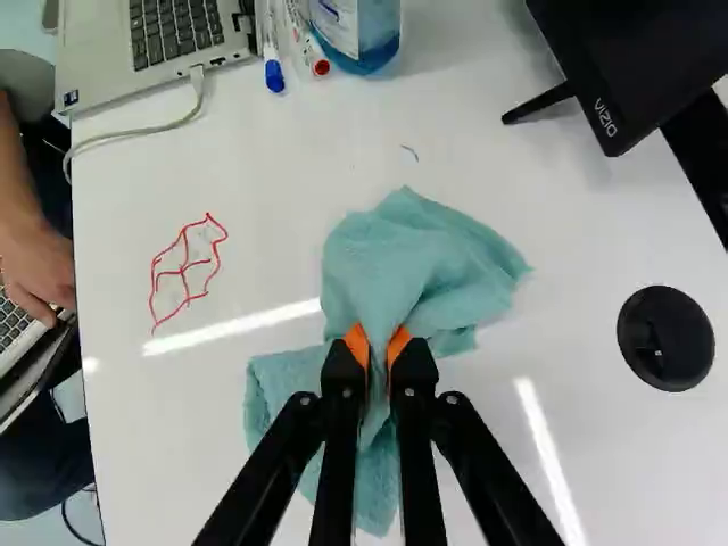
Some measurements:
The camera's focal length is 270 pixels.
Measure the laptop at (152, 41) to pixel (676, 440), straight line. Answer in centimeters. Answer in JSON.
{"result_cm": 63.7}
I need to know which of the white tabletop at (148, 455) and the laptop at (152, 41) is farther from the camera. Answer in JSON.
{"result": "laptop"}
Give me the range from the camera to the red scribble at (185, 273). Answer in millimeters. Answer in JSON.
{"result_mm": 252}
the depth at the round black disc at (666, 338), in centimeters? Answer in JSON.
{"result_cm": 22.8}
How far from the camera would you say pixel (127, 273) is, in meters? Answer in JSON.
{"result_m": 0.254}
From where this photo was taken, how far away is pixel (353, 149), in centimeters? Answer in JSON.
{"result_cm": 27.2}
